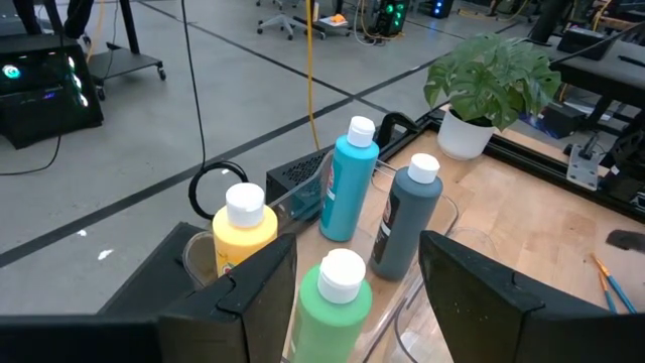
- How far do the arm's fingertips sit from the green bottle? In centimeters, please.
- ~10.1 centimetres
